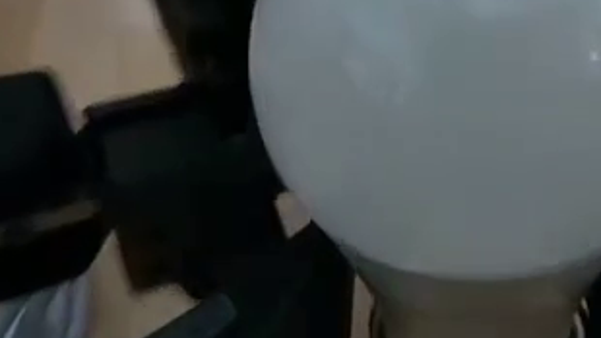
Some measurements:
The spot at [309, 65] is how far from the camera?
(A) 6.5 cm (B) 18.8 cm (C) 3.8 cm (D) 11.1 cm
A

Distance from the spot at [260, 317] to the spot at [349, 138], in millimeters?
22 mm

